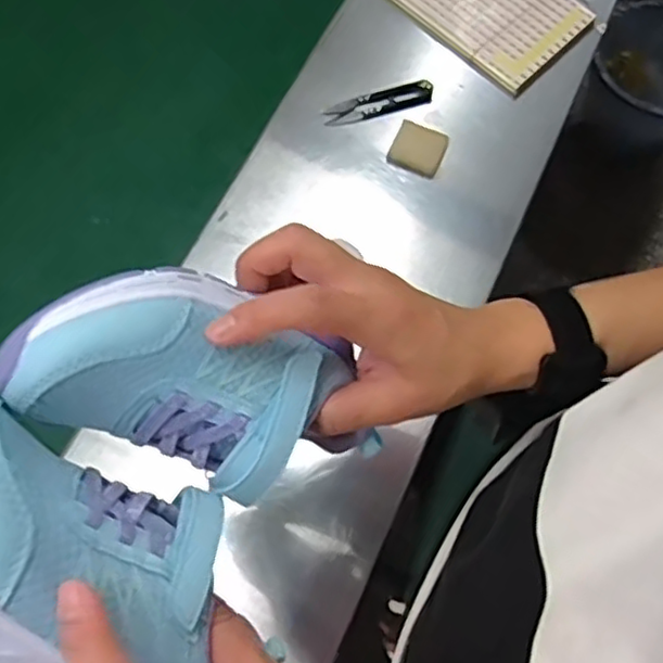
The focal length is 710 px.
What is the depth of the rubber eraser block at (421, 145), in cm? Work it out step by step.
Edge pixels: (393, 139), (443, 159)
Physical size ~ 4.7 cm
Size in pixels = sqrt((443 - 393)**2 + (159 - 139)**2) = 54 px
Depth = focal length * physical size / size in pixels = 710 * 4.7 / 54 = 61.8 cm
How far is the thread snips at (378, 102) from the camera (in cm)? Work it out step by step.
Edge pixels: (324, 119), (432, 89)
Physical size ~ 10.2 cm
Size in pixels = sqrt((432 - 324)**2 + (119 - 89)**2) = 112 px
Depth = focal length * physical size / size in pixels = 710 * 10.2 / 112 = 64.7 cm
